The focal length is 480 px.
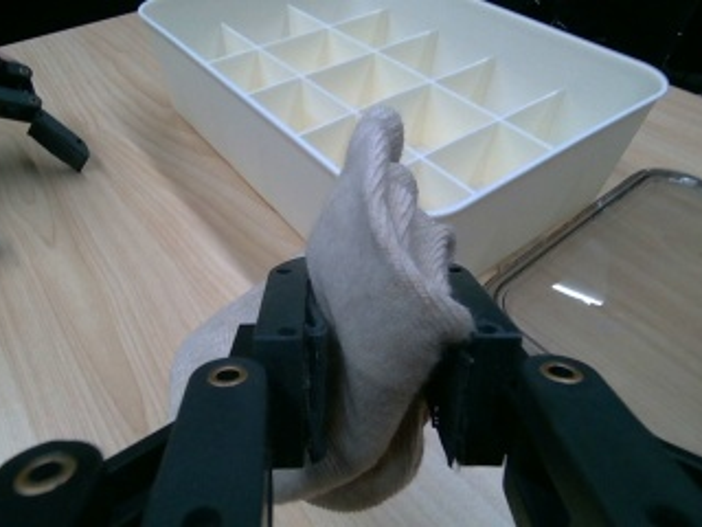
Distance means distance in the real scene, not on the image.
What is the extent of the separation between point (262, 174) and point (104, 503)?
235 millimetres

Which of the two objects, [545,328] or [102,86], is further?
[102,86]

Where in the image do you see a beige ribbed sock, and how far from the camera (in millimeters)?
(376,286), 78 millimeters

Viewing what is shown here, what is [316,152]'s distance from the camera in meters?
0.209

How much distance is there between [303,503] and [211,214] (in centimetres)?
18.1

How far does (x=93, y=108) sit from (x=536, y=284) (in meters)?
0.361

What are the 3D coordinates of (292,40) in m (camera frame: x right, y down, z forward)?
(-0.045, -0.169, 0.359)

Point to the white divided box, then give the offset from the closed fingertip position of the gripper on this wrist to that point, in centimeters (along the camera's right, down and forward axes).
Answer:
(560, 174), offset (9.8, -4.9, 12.3)

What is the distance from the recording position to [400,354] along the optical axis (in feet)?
0.252

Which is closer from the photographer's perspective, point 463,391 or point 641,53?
point 463,391

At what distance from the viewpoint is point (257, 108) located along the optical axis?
23.3 centimetres

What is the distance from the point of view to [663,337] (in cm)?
24.3

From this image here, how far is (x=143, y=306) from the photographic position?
9.70 inches

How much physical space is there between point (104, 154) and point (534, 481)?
1.165ft

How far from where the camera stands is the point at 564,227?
28.9 cm

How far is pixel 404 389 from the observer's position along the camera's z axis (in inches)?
3.11

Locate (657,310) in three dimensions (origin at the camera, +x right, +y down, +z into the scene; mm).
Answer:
(157, 24, 254)

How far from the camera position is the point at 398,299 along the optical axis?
0.248 ft

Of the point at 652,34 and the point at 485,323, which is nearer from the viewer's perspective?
the point at 485,323
